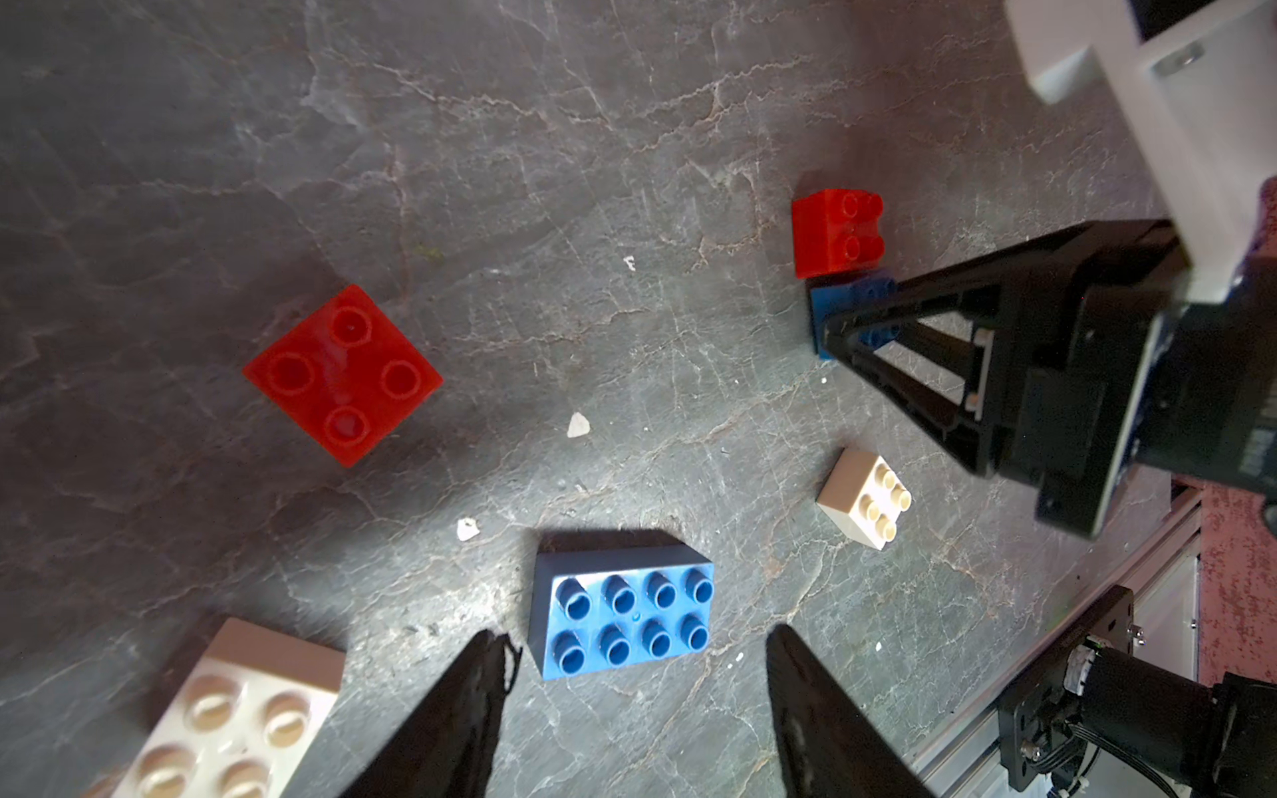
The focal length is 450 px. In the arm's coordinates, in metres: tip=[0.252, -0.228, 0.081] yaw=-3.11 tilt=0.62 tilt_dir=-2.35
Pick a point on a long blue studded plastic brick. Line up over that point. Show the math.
Long blue studded plastic brick: at (618, 602)
Spot straight below the gripper: (543, 542)
Gap right in the image ≈ 0.021 m
Gap up in the image ≈ -0.018 m
Image right, in the arm's axes = (cos(yaw), sin(yaw)) = (cos(-3.11), sin(-3.11)) = (-1.000, -0.032)
Image up, in the arm's axes = (-sin(yaw), cos(yaw)) = (0.032, -1.000)
Move = gap right · image right + gap up · image up = 0.021 · (-1.000, -0.032) + (-0.018) · (0.032, -1.000) = (-0.022, 0.017) m
New position = tip + move = (0.252, -0.228) + (-0.022, 0.017) = (0.230, -0.211) m
Distance to move = √((-0.022)² + 0.017²) = 0.028 m
Already lined up (within 0.02 m)? 0.028 ≥ 0.02, so no
